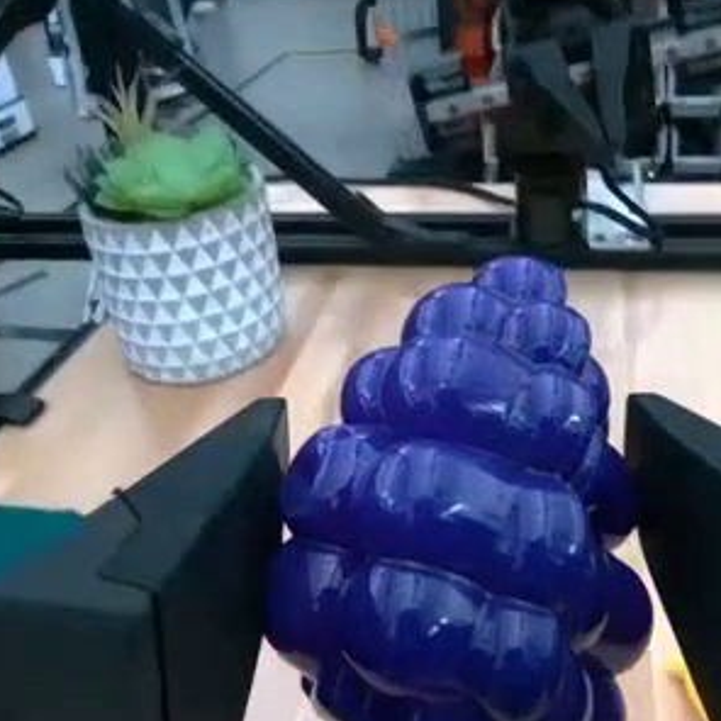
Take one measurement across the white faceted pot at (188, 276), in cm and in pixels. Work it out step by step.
Real size: about 13.8 cm
Edge pixels: (96, 306), (279, 265)
Size in pixels = sqrt((279 - 96)^2 + (306 - 265)^2) = 188 px
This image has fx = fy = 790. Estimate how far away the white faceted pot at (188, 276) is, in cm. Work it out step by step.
Depth = focal length * real size / size in pixels = 790 * 13.8 / 188 = 58.0 cm
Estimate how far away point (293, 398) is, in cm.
55.5
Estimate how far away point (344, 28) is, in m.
4.963
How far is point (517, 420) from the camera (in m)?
0.097
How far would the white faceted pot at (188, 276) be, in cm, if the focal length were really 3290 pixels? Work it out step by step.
Depth = focal length * real size / size in pixels = 3290 * 13.8 / 188 = 241.5 cm
